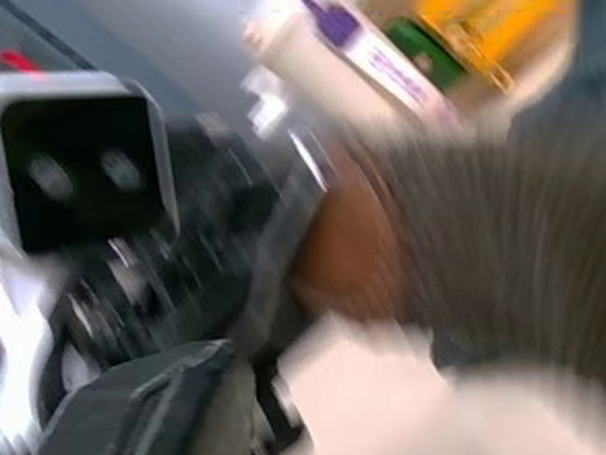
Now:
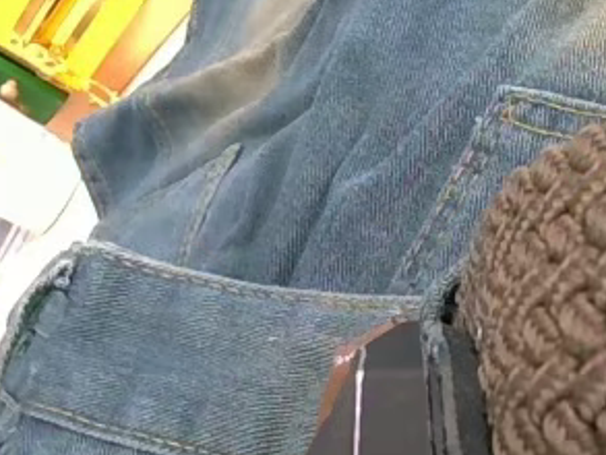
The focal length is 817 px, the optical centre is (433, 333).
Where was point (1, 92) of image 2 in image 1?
[418, 64]
